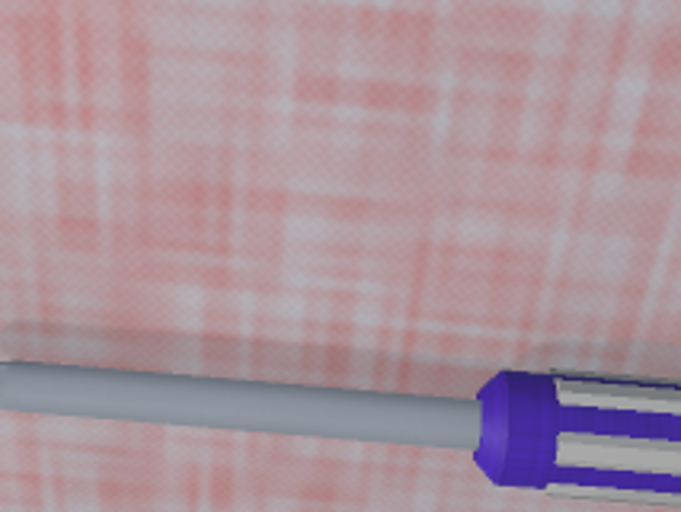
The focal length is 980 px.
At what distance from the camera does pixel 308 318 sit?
0.476 ft

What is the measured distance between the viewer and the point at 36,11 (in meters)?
0.125

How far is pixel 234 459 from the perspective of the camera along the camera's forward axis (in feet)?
0.522

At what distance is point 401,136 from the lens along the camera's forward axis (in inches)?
5.13

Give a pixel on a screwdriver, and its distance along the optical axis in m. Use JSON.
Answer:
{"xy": [525, 430], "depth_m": 0.134}

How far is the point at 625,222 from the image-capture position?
0.135m

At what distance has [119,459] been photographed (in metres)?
0.160

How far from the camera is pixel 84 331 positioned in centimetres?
14.8
